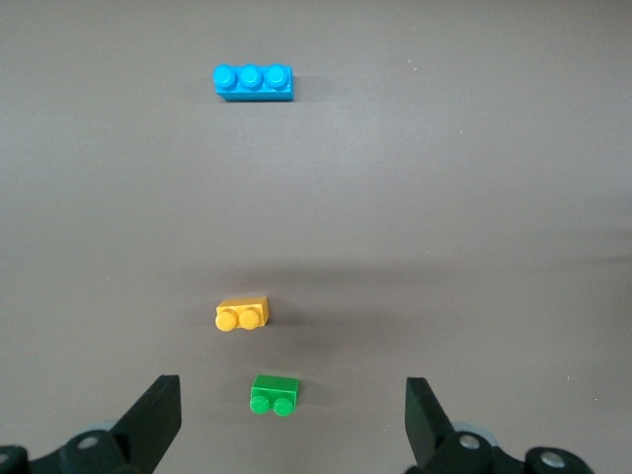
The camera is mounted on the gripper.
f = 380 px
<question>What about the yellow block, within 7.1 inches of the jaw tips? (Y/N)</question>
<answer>N</answer>
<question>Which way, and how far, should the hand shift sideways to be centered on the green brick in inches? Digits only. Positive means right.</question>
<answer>-2.1</answer>
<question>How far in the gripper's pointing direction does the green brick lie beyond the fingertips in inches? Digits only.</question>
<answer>13.6</answer>
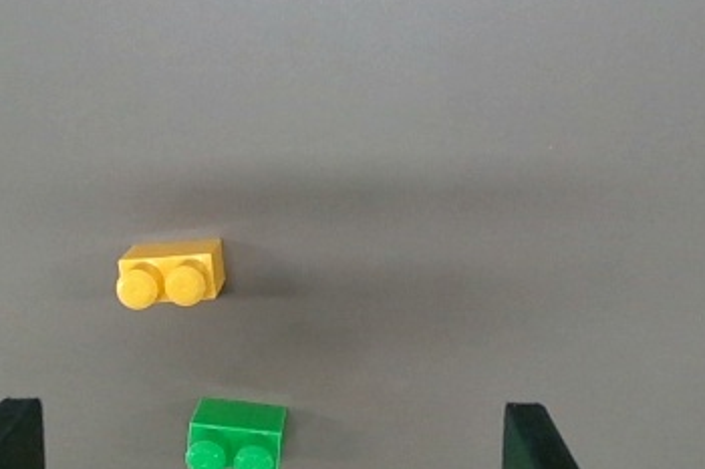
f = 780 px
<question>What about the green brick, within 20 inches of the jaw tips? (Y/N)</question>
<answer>Y</answer>
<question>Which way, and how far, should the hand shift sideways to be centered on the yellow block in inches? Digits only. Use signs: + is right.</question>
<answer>-3.2</answer>
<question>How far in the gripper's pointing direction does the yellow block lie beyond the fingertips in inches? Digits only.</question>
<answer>12.9</answer>
